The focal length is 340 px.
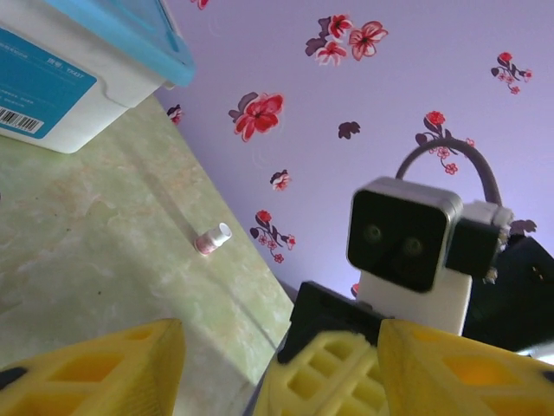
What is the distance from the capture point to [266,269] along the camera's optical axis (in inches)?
25.09

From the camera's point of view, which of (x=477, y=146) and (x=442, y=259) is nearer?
(x=442, y=259)

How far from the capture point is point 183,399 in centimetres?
33.7

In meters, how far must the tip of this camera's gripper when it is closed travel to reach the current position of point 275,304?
0.51

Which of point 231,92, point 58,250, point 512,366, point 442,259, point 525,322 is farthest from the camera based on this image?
point 231,92

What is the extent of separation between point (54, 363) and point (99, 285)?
0.30 m

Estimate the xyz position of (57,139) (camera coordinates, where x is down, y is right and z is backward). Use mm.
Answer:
(-74, -236, -362)

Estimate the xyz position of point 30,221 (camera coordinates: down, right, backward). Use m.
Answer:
(0.013, -0.229, -0.313)

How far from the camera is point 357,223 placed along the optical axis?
0.16 metres

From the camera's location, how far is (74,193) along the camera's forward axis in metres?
0.37

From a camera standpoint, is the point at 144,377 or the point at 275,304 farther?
the point at 275,304

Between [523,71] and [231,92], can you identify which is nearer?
[523,71]

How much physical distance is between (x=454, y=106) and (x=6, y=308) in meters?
0.67

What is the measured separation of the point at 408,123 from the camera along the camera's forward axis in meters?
0.61

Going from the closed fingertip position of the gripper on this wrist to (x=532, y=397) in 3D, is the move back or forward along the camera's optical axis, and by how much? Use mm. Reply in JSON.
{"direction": "back", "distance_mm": 39}

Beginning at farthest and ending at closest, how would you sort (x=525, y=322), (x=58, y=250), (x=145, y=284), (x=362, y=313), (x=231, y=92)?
(x=231, y=92) > (x=145, y=284) > (x=58, y=250) > (x=525, y=322) > (x=362, y=313)

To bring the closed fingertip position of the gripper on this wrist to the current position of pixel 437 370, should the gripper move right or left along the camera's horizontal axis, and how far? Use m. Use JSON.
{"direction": "right", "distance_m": 0.029}

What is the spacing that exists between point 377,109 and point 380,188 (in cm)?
52.4

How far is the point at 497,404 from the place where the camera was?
57 mm

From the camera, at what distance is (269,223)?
2.346 feet

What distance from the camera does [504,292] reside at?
0.19 m

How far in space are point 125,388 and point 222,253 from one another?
492mm

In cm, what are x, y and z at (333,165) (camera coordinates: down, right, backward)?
(-8.3, 11.0, -66.1)

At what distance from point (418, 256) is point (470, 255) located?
0.064ft

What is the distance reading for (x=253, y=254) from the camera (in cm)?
62.9

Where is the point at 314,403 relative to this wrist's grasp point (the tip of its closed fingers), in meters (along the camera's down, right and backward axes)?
(0.033, 0.011, -0.014)

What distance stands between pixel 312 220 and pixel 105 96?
45.1 cm
